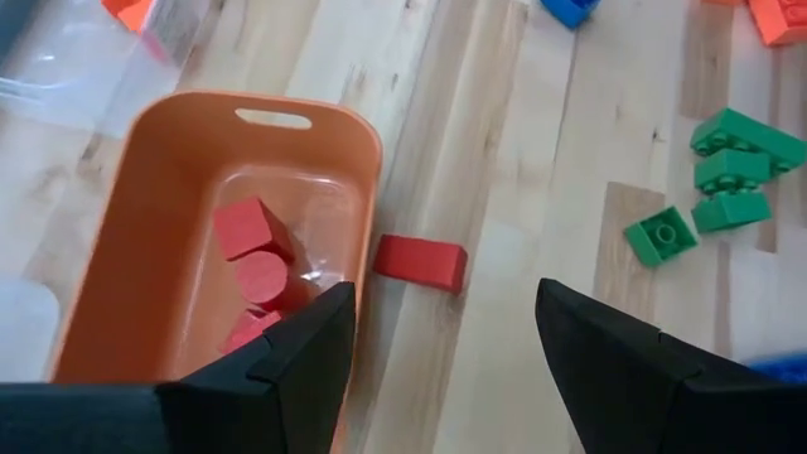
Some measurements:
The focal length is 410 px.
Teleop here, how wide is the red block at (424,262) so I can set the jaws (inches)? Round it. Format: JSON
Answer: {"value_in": 1}
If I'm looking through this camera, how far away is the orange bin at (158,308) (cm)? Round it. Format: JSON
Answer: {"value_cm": 26}
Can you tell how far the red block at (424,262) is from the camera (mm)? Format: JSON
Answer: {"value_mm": 279}
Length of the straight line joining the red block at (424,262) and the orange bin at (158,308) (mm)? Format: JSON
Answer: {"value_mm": 174}
